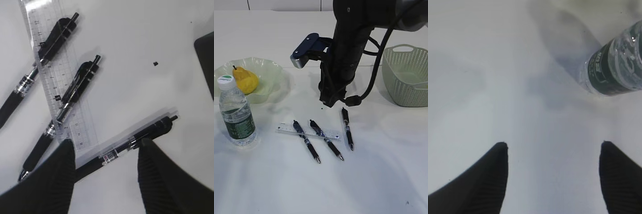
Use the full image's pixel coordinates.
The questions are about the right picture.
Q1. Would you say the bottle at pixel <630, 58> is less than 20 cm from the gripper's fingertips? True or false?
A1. true

